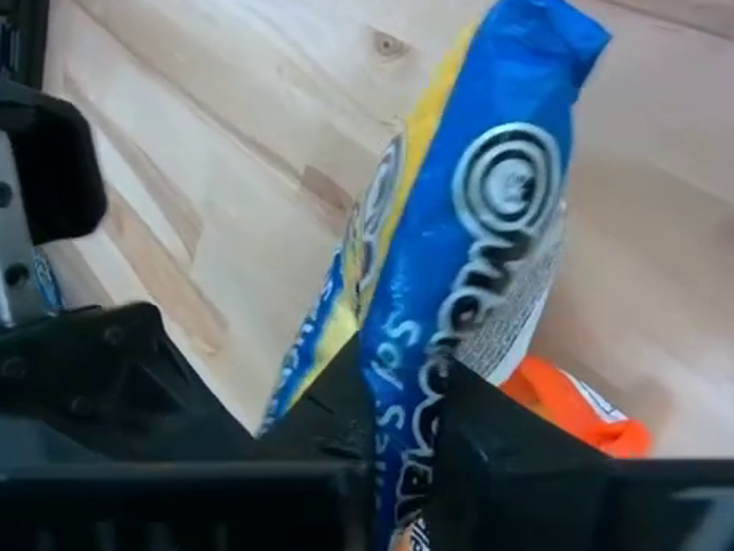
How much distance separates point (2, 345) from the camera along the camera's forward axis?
0.359 feet

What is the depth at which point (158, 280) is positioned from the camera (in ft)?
1.175

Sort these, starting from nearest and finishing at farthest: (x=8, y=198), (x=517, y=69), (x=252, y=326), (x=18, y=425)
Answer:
(x=517, y=69) < (x=18, y=425) < (x=8, y=198) < (x=252, y=326)

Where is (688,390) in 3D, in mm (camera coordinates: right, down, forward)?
(91, 33, 150)

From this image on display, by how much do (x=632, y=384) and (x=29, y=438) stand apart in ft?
0.524

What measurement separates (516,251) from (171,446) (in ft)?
0.270

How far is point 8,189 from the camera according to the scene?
123 millimetres

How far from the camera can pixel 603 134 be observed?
0.512 feet

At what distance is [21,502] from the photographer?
3.4 cm

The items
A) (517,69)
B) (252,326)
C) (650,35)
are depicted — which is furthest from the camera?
(252,326)

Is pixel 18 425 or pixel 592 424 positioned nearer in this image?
pixel 18 425

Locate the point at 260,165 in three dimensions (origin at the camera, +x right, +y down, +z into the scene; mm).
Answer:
(-55, -57, 267)

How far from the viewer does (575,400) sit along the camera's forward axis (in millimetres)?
160

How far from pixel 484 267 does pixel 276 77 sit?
209 millimetres

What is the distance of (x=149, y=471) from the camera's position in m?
0.036

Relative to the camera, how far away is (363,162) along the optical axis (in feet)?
0.725

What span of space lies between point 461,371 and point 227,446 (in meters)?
0.058

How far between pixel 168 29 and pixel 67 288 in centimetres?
28.9

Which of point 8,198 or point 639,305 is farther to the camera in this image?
point 639,305

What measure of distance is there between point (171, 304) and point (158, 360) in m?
0.226

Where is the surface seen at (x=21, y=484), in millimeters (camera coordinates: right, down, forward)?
(-23, 14, 34)

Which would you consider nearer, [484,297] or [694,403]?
[484,297]

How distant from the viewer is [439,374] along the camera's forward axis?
8.0 cm
